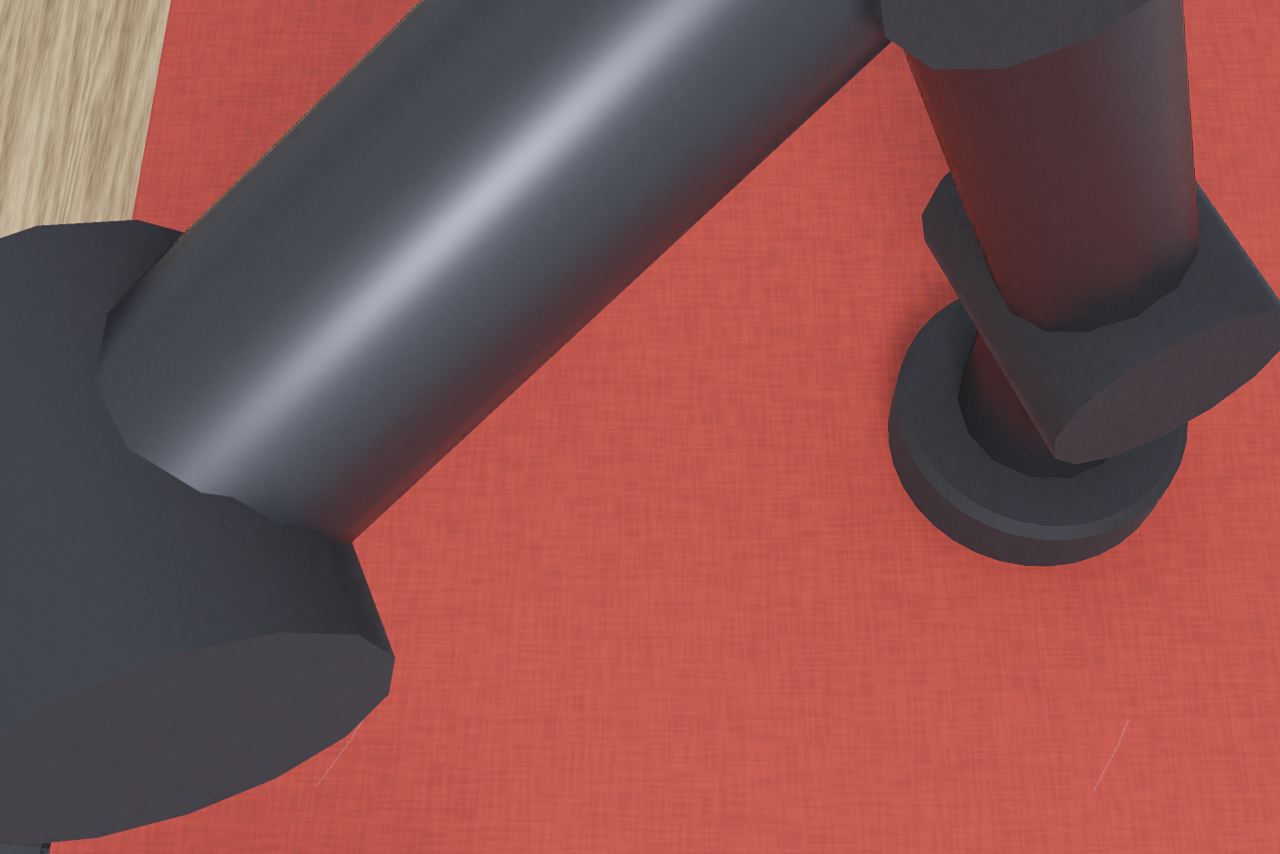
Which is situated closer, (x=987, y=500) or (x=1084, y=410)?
(x=1084, y=410)

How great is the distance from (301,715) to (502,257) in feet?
0.333

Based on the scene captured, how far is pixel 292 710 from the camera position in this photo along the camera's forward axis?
310 millimetres

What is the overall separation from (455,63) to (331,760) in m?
0.380

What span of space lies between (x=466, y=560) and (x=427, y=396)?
1.138ft

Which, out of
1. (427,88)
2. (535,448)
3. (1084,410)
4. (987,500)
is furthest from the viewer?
(535,448)

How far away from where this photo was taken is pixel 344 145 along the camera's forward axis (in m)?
0.280

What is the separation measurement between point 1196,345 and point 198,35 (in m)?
0.480

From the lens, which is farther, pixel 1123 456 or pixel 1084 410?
pixel 1123 456

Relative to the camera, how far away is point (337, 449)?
28.9cm

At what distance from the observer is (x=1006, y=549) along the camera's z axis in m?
0.611

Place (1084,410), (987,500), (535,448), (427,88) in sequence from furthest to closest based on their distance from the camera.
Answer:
(535,448) > (987,500) > (1084,410) > (427,88)

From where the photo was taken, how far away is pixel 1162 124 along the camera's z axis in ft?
1.283

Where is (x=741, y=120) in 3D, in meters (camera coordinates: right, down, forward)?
(0.018, -0.054, 0.283)

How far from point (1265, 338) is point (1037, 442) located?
0.095m

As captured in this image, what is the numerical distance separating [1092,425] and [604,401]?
0.216 m

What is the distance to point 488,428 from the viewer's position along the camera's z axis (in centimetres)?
65.6

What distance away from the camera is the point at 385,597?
625 mm

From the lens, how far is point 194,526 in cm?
28.1

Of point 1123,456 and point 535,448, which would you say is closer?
point 1123,456

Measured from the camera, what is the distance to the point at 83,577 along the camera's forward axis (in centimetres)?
27.2

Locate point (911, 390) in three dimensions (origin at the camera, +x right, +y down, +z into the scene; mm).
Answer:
(104, -14, 620)

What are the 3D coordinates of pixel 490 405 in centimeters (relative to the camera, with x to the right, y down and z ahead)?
(-2.8, -0.4, 30.8)
